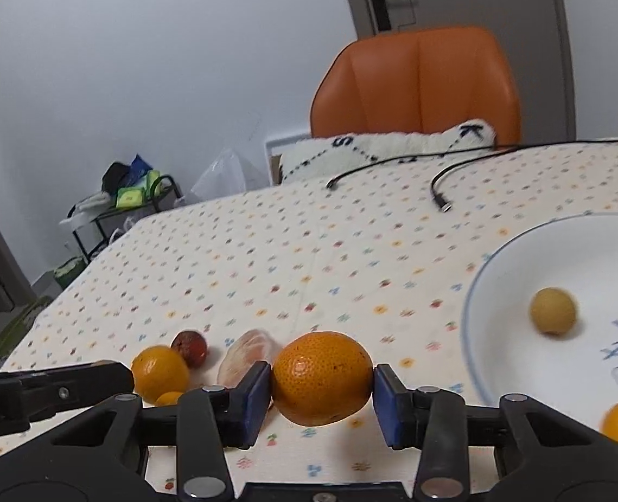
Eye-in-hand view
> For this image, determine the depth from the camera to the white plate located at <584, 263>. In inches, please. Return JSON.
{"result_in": 8.3}
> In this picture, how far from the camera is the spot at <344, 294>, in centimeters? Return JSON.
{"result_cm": 28.7}
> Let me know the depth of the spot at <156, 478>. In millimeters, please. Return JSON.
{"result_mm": 185}
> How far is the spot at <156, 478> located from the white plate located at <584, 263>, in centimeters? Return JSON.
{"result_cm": 28.4}
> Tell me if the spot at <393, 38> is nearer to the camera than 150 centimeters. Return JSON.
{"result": true}
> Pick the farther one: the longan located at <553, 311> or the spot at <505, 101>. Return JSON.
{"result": "spot at <505, 101>"}
